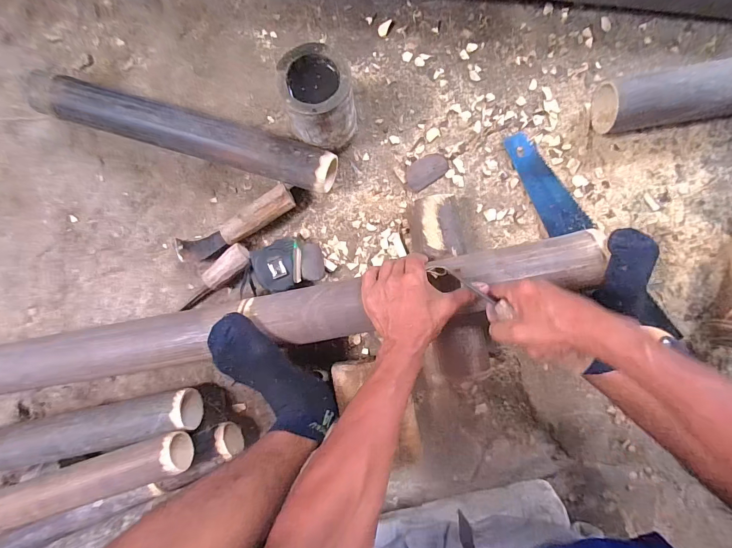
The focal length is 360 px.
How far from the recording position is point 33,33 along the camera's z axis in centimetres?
62.3

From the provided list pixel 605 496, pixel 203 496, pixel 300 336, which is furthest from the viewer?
pixel 605 496

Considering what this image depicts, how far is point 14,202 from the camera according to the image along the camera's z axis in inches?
24.23

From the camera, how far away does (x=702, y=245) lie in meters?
0.551

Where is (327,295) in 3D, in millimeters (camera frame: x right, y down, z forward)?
(-54, 30, 498)

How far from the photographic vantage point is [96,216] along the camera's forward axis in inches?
24.49

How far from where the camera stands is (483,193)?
0.586 metres

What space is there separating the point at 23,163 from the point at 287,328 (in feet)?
1.852

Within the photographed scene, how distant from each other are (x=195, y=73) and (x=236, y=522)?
653 millimetres

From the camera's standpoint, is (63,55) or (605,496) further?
(63,55)

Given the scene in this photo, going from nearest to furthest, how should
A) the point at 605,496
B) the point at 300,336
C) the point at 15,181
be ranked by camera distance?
the point at 300,336 < the point at 605,496 < the point at 15,181

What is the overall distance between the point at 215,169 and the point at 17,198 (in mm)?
347

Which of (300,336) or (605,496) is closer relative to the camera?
(300,336)

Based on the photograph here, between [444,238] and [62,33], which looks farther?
[62,33]

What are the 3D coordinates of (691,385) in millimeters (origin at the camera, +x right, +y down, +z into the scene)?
(254, 87, 280)

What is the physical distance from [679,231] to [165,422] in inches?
33.28

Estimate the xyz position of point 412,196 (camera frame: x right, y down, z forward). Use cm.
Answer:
(7.6, -12.7, 58.9)

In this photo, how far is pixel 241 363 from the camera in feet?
1.608

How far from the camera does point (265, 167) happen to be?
546 millimetres

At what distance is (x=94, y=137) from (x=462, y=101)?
628 millimetres

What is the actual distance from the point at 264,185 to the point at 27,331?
486mm

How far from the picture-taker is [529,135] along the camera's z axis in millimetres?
578

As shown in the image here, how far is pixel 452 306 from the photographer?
0.446 metres
